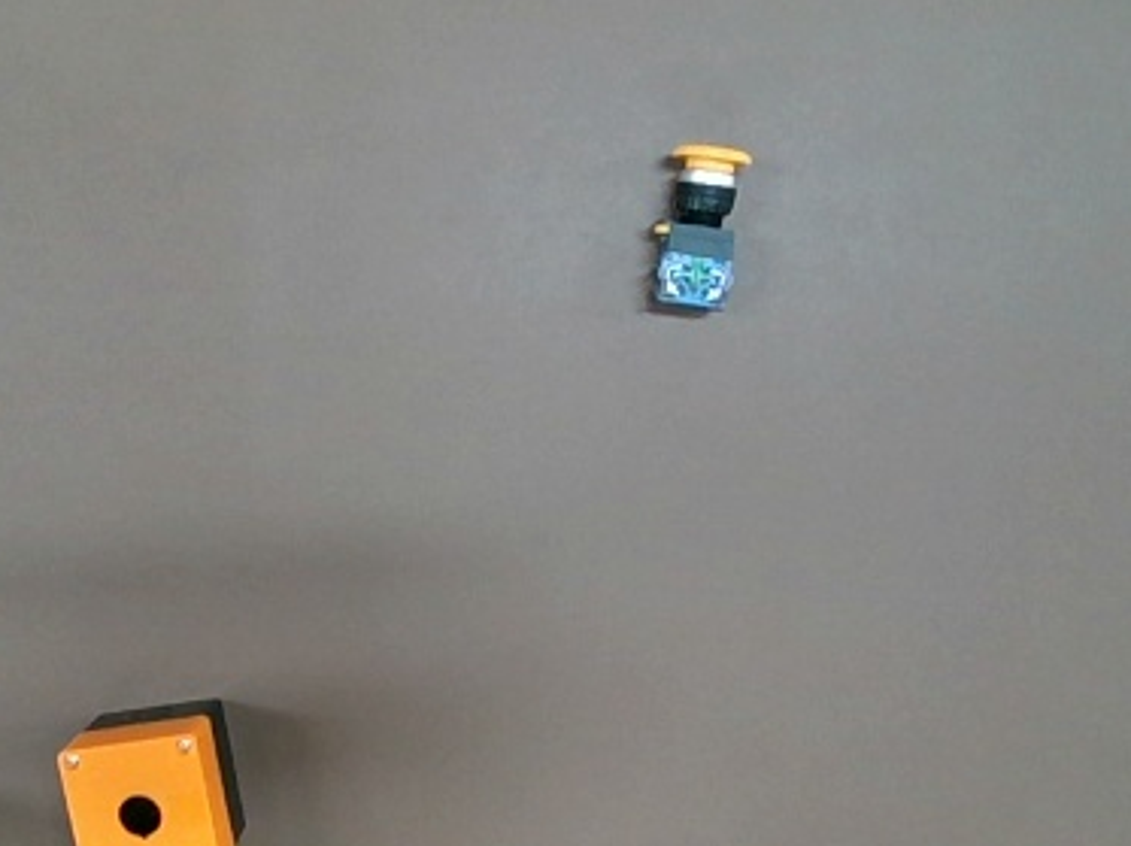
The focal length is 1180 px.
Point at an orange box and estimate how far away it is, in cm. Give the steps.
Pixel: (150, 771)
Edge pixels: (71, 814), (235, 783)
Apparent size = √((235 − 71)² + (814 − 783)²) = 167 px
Physical size ≈ 8.4 cm
Depth = focal length × physical size ÷ apparent size = 1180 × 8.4 ÷ 167 = 59.4 cm
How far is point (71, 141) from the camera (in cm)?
60.0
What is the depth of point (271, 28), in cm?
58.7
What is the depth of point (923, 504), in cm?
61.5
